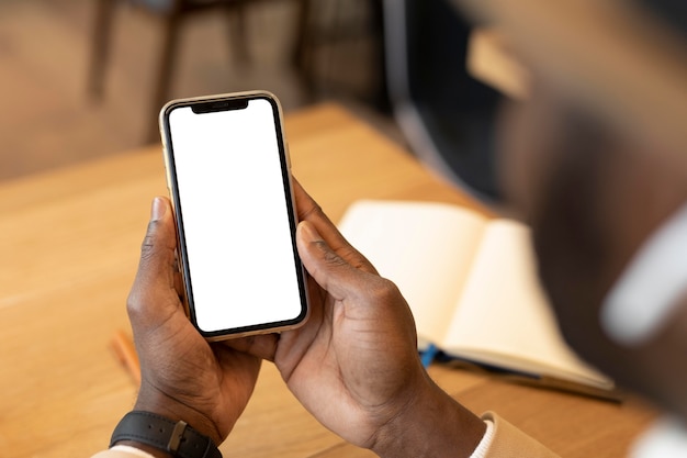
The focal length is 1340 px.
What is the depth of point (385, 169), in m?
1.341
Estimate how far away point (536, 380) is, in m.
1.060
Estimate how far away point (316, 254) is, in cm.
95.3
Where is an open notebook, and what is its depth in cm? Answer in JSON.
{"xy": [471, 288], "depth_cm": 112.6}
